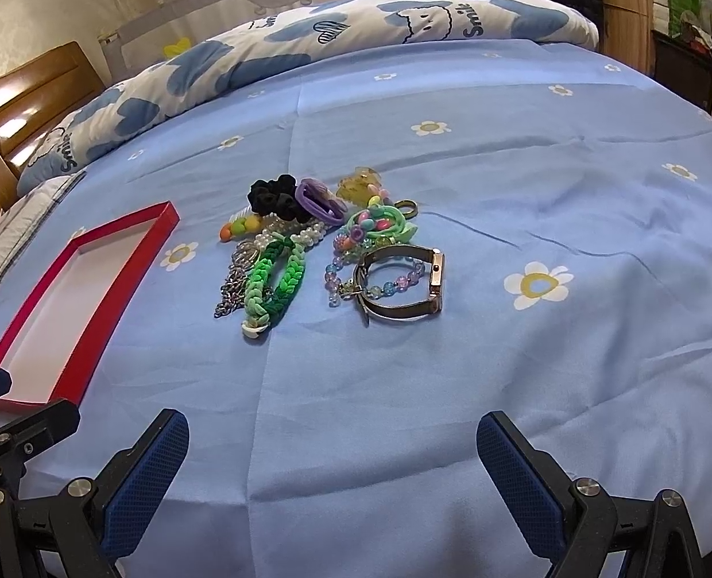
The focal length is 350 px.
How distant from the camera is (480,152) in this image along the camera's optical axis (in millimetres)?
353

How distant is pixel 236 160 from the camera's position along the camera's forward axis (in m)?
0.472

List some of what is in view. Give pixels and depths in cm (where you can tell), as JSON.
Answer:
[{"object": "wristwatch", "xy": [406, 285], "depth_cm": 23.4}, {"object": "green braided bracelet", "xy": [277, 279]}, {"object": "black scrunchie", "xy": [274, 196], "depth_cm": 30.2}]

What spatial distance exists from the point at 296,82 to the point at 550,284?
2.547 feet

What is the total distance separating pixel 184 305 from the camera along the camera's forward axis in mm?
270

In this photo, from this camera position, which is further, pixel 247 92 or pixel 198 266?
pixel 247 92

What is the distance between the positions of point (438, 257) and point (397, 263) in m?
0.041

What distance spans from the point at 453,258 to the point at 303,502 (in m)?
0.183

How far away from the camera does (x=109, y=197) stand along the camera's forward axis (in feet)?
1.764

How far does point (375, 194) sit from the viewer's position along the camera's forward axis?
274 mm

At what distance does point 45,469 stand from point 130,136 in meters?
0.974

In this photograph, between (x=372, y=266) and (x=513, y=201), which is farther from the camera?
(x=513, y=201)

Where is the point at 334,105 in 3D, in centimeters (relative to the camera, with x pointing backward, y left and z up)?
(-54.6, 3.2, 31.4)

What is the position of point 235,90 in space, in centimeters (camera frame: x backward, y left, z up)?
(-83.3, 32.1, 55.7)

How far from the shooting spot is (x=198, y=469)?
0.159m

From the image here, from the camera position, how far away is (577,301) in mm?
181

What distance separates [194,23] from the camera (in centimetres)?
124.4

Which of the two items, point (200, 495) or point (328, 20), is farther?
point (328, 20)
